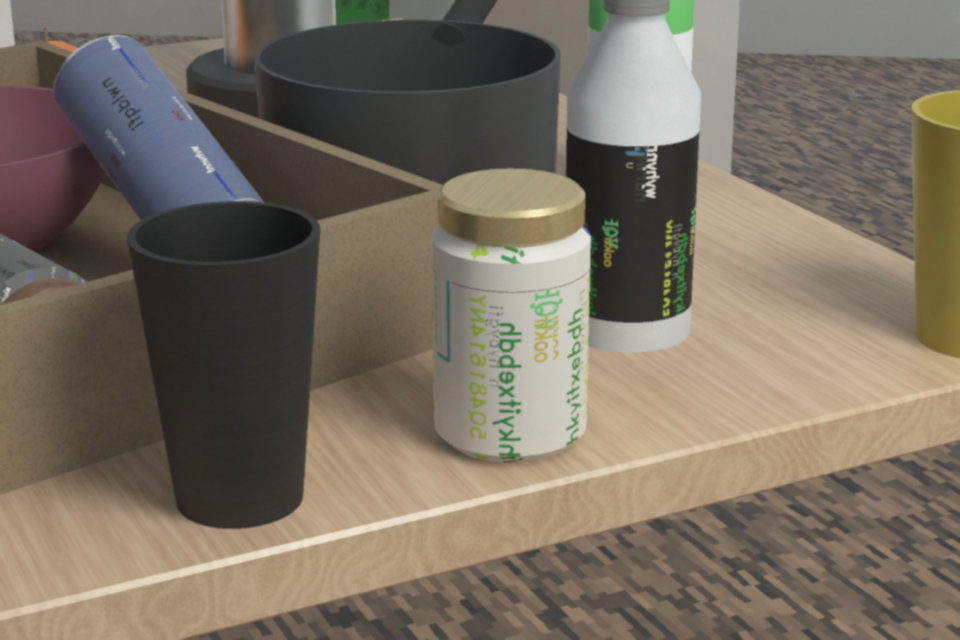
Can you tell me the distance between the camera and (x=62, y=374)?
71.4 cm

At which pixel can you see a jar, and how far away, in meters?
[510,314], 0.704 meters

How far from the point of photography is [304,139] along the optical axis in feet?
2.98

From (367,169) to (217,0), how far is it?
3.46m

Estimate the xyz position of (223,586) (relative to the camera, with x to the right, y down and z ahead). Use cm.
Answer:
(-9.6, 9.9, 66.5)

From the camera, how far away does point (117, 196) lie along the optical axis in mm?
1052

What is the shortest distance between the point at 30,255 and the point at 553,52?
35.1 centimetres

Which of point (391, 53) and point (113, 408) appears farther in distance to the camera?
point (391, 53)

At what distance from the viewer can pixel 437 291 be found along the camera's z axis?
2.369 ft

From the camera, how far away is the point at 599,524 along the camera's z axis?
2.421 ft

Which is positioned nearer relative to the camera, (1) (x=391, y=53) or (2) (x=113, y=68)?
(2) (x=113, y=68)

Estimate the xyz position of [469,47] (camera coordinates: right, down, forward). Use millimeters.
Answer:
(-6, -163, 1066)

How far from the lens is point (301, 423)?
68.4 cm

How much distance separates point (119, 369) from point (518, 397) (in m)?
0.16

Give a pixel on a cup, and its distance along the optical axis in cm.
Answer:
(230, 353), 64.9 cm

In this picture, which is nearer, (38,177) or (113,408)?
(113,408)

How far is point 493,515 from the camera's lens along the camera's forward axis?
711 mm

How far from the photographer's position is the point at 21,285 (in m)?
0.75

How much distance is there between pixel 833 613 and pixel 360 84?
988mm
